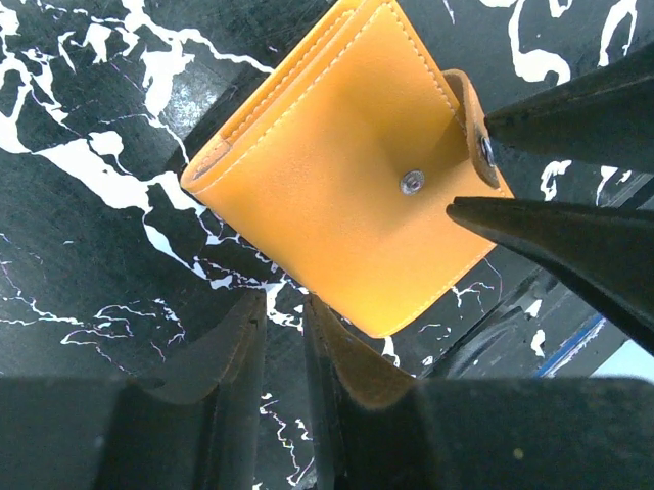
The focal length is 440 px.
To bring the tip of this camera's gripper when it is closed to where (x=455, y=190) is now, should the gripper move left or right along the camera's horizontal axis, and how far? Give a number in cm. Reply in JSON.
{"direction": "right", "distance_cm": 5.8}

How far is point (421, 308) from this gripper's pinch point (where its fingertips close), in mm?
58

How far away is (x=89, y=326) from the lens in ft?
0.441

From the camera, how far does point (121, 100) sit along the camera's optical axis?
112mm

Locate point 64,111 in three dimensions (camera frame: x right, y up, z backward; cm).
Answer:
(-6.7, 3.4, -10.7)

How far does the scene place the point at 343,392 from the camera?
0.064 m

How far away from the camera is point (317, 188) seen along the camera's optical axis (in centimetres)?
13.0

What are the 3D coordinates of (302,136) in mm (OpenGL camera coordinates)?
(-7, 30, -121)

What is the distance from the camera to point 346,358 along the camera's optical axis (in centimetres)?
8.8

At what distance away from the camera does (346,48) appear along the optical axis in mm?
115

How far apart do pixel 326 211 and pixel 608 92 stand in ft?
0.242

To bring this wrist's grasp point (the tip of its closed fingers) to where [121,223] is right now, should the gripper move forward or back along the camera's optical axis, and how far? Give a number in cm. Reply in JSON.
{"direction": "back", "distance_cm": 2.3}

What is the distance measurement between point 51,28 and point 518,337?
27.5 centimetres

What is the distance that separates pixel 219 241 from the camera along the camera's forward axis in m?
0.145

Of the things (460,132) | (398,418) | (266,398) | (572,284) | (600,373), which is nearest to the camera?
(398,418)

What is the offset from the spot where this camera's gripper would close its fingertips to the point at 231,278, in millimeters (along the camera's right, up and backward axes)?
(-18, 7, -5)

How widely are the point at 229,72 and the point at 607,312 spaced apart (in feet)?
0.383

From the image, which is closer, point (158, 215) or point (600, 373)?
point (158, 215)

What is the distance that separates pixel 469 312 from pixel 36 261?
196mm

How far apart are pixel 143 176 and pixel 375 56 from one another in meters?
0.073

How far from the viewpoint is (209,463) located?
57mm

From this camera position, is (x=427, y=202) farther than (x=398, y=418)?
Yes

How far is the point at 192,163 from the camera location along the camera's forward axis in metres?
0.127

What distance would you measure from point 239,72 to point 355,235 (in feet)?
0.198

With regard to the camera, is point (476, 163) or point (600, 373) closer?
point (476, 163)

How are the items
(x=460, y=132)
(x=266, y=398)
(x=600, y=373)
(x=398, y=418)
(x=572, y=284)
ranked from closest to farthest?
(x=398, y=418) → (x=572, y=284) → (x=460, y=132) → (x=266, y=398) → (x=600, y=373)

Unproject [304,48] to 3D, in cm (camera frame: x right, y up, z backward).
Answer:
(-0.7, 5.7, -12.8)
